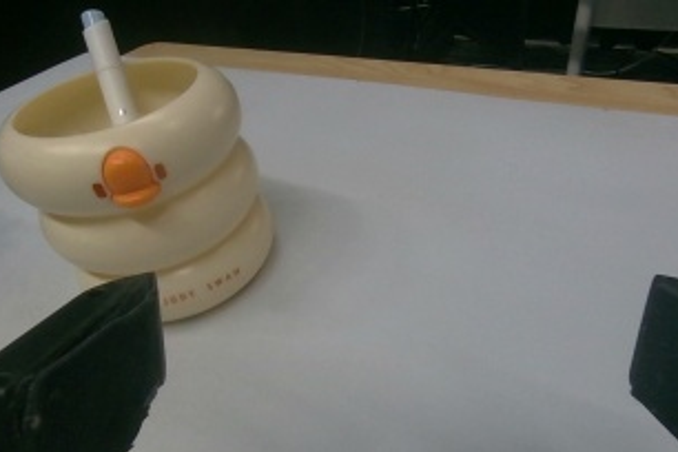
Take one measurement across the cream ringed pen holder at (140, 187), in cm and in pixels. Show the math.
Actual size ≈ 9.3 cm
Edge pixels: (41, 222), (252, 161)
Size in pixels = √((252 - 41)² + (222 - 161)²) = 220 px
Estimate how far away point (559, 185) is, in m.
0.278
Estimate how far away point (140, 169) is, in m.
0.175
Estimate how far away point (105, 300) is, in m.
0.073
